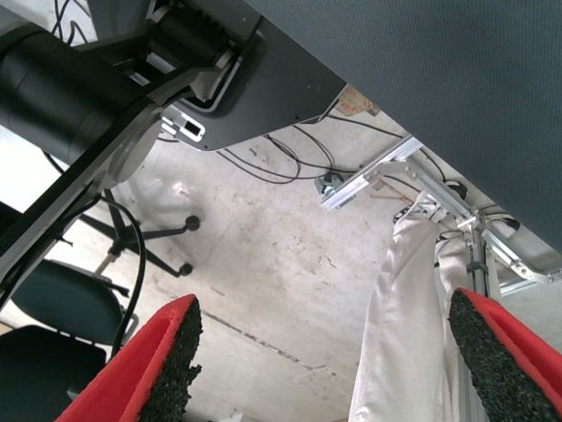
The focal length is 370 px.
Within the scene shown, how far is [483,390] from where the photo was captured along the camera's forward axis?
0.08m

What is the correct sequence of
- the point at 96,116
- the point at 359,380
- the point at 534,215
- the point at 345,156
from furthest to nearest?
the point at 345,156, the point at 359,380, the point at 96,116, the point at 534,215

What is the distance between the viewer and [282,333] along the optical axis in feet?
7.83

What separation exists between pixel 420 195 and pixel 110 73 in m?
1.02

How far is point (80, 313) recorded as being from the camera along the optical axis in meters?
1.47

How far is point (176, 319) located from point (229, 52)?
0.80m

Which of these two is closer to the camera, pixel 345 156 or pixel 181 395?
pixel 181 395

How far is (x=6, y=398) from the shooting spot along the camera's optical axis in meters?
1.37

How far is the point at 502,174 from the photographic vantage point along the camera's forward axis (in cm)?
17.7

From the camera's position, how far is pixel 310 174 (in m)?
1.42

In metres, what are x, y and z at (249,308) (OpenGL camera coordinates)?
(-0.195, -0.596, -2.290)

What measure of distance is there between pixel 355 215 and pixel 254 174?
43.5cm

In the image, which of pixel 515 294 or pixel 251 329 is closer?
pixel 515 294

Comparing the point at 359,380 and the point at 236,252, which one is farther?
the point at 236,252

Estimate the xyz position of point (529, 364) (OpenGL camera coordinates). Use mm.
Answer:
(47, -29, -68)

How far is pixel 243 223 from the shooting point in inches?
68.58

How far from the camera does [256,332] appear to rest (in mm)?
2498

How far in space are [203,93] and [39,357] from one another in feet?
4.44

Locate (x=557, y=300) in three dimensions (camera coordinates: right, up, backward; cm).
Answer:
(113.0, -36.6, -146.5)

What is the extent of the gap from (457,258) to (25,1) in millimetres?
1684

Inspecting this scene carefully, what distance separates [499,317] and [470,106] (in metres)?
0.11

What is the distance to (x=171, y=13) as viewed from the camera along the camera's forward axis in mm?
765

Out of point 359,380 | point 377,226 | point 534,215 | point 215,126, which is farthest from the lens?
point 377,226
